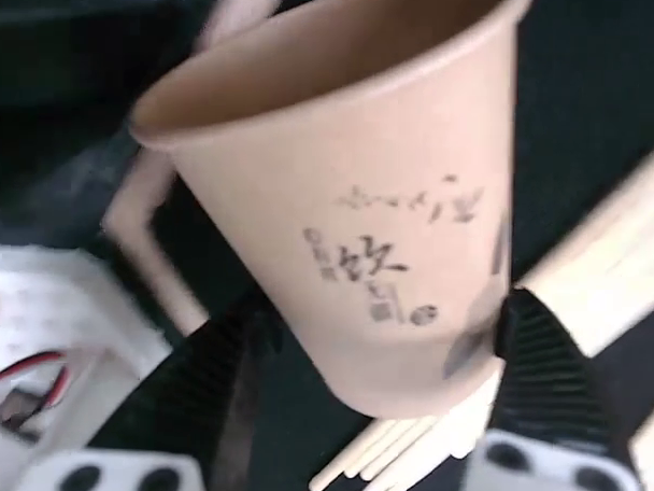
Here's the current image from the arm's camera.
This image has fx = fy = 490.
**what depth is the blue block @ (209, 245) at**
not in frame

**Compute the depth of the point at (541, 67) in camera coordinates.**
5.0 inches

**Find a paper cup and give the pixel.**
(351, 198)

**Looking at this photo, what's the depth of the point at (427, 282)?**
3.9 inches

